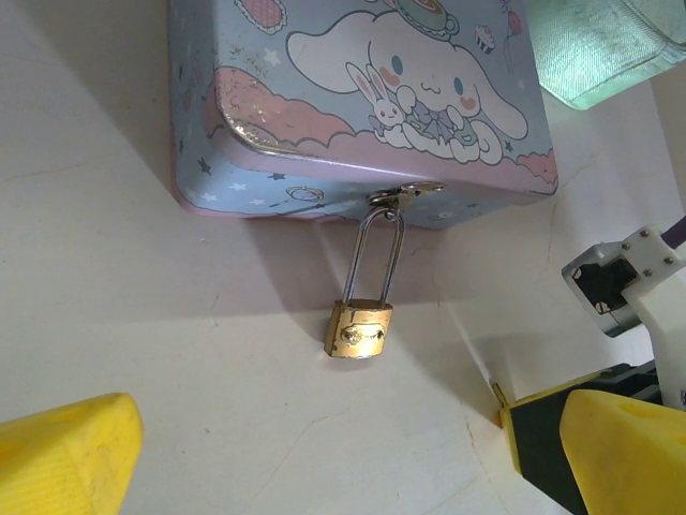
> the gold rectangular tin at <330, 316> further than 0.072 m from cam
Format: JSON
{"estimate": null}
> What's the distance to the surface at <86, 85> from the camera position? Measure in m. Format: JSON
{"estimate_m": 0.169}
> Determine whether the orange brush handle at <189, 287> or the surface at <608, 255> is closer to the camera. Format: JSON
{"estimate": null}
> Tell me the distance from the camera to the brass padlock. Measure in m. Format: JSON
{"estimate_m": 0.196}
